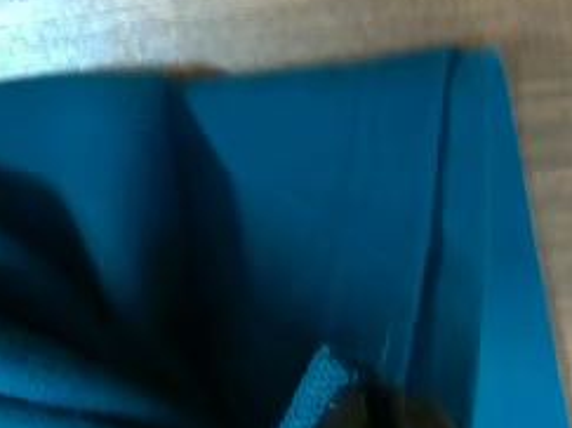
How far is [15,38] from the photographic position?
26.2cm

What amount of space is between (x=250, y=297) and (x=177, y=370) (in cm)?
3.6

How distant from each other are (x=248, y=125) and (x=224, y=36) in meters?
0.029

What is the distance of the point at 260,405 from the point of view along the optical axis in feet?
0.864

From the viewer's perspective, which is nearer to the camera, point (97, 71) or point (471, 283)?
point (471, 283)

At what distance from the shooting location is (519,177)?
219 mm

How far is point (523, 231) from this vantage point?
0.728 ft

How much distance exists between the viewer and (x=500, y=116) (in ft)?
0.712

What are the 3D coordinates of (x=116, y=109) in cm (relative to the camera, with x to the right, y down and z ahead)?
(-5.3, -3.4, 25.2)

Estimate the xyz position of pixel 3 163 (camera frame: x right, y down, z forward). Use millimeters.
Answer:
(-93, -18, 270)

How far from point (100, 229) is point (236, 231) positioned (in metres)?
0.046

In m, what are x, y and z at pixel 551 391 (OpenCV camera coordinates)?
(0.082, 0.055, 0.231)

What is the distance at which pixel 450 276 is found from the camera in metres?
0.233

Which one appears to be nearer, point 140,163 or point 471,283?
point 471,283

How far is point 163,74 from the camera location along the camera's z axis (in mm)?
249

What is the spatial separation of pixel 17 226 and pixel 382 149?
0.128 metres

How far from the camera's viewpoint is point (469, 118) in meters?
0.220

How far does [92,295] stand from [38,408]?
4.3 cm

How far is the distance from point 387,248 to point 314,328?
0.037 meters

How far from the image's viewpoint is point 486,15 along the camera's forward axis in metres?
0.213
